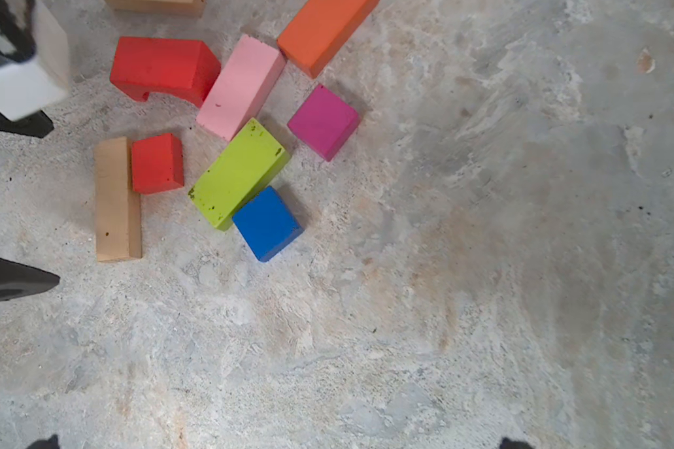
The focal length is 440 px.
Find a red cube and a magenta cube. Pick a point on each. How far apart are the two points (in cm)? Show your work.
Red cube: at (157, 163), depth ≈ 28.0 cm
Magenta cube: at (323, 122), depth ≈ 25.4 cm
Gap in the image plane ≈ 10.4 cm
Depth gap = 28.0 − 25.4 = 2.6 cm
Total distance = √(gap in the image plane² + depth gap²) = √(10.4² + 2.6²) = 10.7 cm
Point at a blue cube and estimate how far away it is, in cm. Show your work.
Location: (266, 224)
Edges: (248, 202), (284, 247)
Apparent span = √((284 − 248)² + (247 − 202)²) = 58 px
True span ≈ 3.2 cm
Distance from the camera = focal length × true span ÷ apparent span = 440 × 3.2 ÷ 58 = 24.3 cm
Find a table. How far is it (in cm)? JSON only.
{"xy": [622, 133], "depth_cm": 22.3}
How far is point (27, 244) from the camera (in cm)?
31.9
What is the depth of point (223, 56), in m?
0.30
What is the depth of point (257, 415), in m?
0.25
